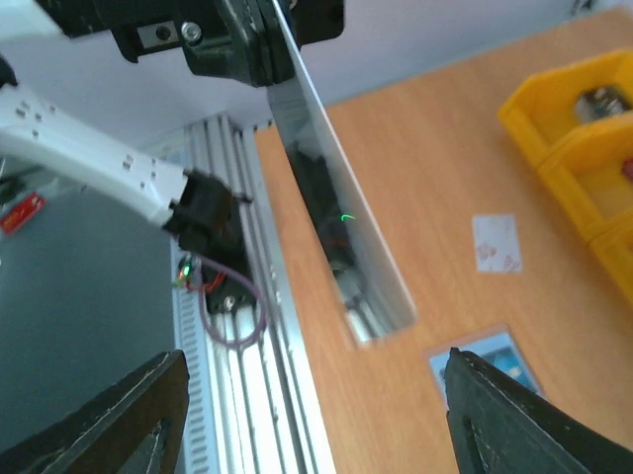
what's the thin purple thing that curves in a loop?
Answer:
it looks like a cable.
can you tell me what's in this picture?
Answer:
it's a view over a wooden work surface with metal rails beside it, a white and black robot arm, some yellow bins and a couple of small flat items, with black gripper fingers at the bottom edge.
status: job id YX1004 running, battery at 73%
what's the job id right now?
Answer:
the job id is YX1004.
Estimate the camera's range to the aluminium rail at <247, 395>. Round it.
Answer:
Depth: 48 centimeters.
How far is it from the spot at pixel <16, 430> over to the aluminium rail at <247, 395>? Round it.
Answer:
approx 32 centimeters
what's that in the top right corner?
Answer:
those are yellow plastic bins with some small parts in them.
